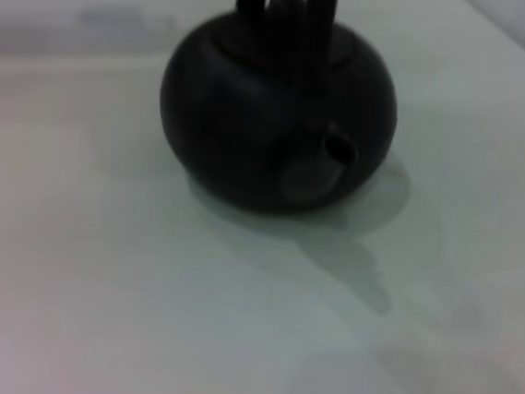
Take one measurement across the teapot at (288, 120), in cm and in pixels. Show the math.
Physical size ≈ 11.5 cm
Edge pixels: (211, 20), (346, 195)
Apparent size = √((346 - 211)² + (195 - 20)²) = 221 px
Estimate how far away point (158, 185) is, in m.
0.326
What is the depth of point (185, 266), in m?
0.283
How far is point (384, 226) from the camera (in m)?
0.322
